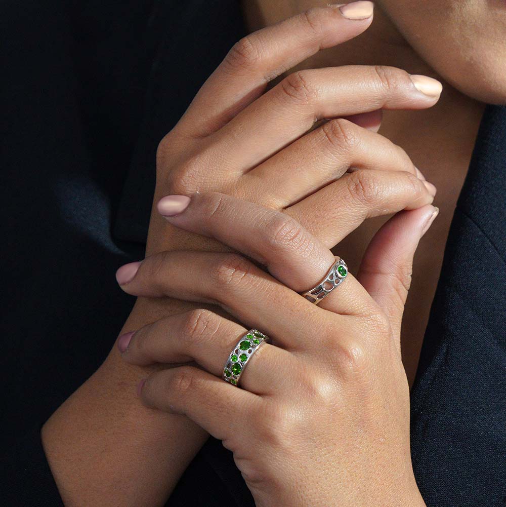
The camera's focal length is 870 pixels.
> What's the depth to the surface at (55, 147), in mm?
I'd estimate 387 mm.
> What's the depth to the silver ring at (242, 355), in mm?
I'd estimate 273 mm.
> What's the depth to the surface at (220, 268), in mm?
I'd estimate 285 mm.
